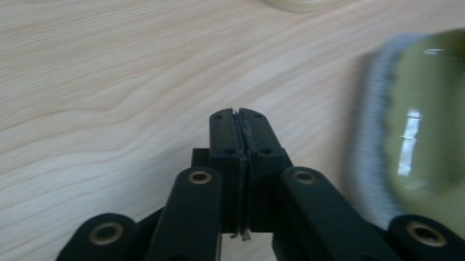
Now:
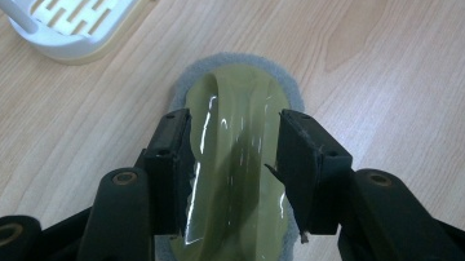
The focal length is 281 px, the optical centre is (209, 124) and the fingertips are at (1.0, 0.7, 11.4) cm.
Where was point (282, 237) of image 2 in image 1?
out of view
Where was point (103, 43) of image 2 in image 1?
out of view
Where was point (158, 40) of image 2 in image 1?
[357, 22]
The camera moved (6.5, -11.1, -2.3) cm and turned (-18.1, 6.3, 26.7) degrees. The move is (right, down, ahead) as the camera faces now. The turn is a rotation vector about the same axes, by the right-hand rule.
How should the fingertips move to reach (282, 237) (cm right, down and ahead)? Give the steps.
Same point in image 1: out of view, so can't triangulate
Depth: about 14.1 cm
Right of the camera = (x - centre x) * depth / focal length = (282 - 209) * 14.1 / 281 = 3.7 cm
Down from the camera = (y - centre y) * depth / focal length = (237 - 124) * 14.1 / 281 = 5.7 cm
Offset = (right, down, depth) - fingertips = (3.7, 5.7, 14.1) - (1.0, 0.7, 11.4) = (2.7, 5.0, 2.7) cm
Between the fingers? no
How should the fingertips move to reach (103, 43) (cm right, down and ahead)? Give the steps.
Same point in image 1: out of view, so can't triangulate
Depth: about 18.4 cm
Right of the camera = (x - centre x) * depth / focal length = (103 - 209) * 18.4 / 281 = -6.9 cm
Down from the camera = (y - centre y) * depth / focal length = (43 - 124) * 18.4 / 281 = -5.3 cm
Offset = (right, down, depth) - fingertips = (-6.9, -5.3, 18.4) - (1.0, 0.7, 11.4) = (-7.9, -6.0, 7.0) cm
Between the fingers? no
